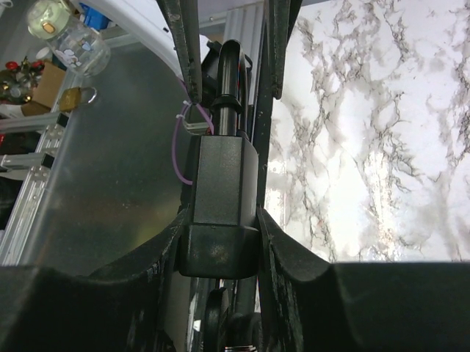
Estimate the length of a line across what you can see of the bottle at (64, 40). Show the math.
Real span ≈ 9.9 cm
Opposite edges: (53, 52), (81, 23)
Span in pixels = √((81 − 53)² + (52 − 23)²) = 40 px
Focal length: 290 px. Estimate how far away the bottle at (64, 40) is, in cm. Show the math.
Distance from the camera = focal length × real span / span in pixels = 290 × 9.9 / 40 = 71.8 cm
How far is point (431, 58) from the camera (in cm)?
47.5
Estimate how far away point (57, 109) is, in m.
0.769
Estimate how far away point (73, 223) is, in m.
0.615
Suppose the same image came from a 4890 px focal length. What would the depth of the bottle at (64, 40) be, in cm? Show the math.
Distance from the camera = focal length × real span / span in pixels = 4890 × 9.9 / 40 = 1210.3 cm
